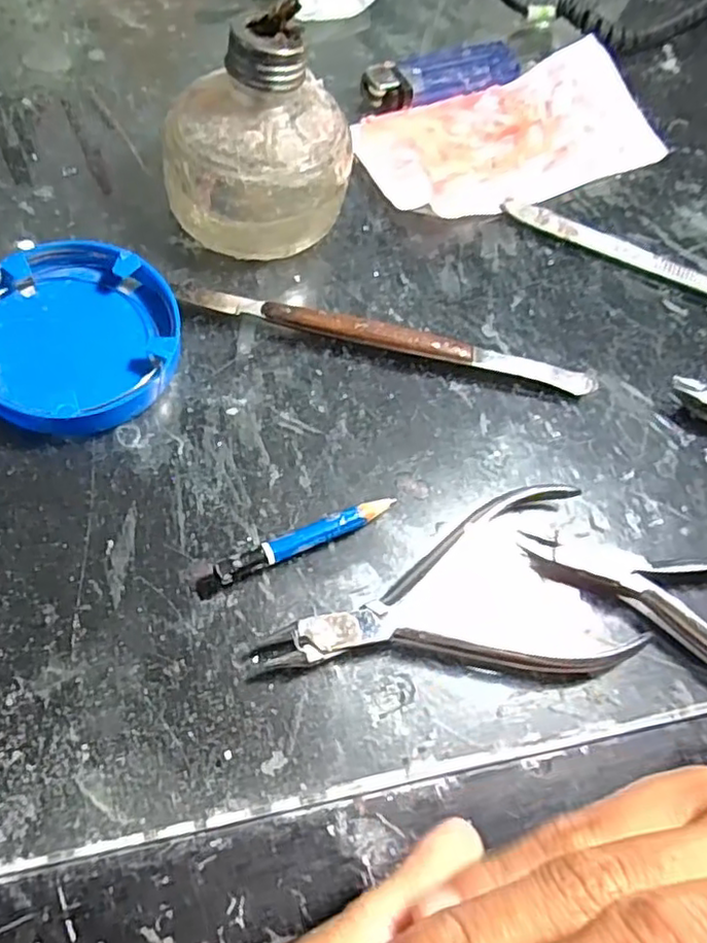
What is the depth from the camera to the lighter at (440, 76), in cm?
33.4
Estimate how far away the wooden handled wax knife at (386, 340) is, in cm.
26.5
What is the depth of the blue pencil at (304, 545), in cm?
22.7
